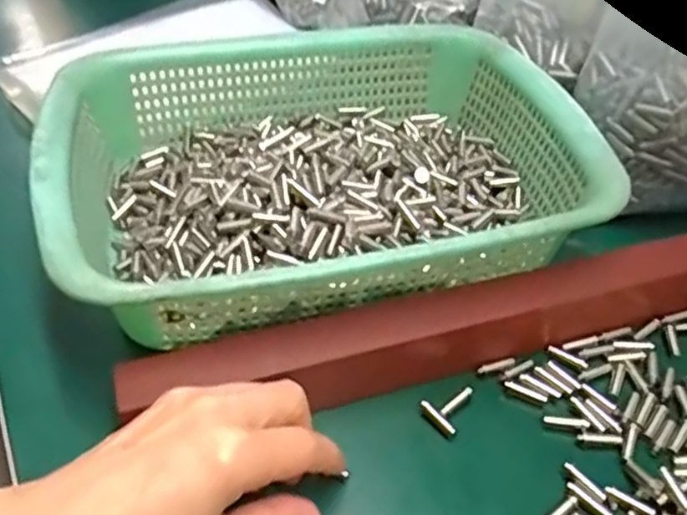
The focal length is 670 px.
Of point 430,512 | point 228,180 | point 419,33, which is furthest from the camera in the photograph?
point 419,33

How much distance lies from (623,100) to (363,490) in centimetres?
26.3

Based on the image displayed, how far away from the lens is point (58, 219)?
307 mm

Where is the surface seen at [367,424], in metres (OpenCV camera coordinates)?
(0.011, 0.079, 0.315)

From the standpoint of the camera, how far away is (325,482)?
292mm

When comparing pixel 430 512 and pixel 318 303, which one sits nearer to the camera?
pixel 430 512

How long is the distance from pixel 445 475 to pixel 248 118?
0.913ft

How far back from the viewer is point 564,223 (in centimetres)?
31.8

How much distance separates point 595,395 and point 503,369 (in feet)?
0.15

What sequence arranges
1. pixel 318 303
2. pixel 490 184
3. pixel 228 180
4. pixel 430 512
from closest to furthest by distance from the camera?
pixel 430 512 < pixel 318 303 < pixel 228 180 < pixel 490 184

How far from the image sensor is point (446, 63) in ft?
1.53

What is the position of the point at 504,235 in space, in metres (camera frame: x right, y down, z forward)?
(0.075, -0.010, 0.308)

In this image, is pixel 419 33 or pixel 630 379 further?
pixel 419 33

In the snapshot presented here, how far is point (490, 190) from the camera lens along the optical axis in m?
0.41

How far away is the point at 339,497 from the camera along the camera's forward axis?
0.946 feet

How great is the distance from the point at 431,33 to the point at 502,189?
4.93 inches

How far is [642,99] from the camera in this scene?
1.236 feet

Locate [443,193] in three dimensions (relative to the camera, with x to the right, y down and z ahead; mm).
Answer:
(61, -39, 404)

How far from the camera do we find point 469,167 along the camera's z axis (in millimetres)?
426

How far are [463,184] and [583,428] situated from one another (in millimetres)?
164

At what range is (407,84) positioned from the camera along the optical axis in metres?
0.48

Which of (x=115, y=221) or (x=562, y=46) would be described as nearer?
(x=115, y=221)

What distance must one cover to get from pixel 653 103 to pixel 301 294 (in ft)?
0.74
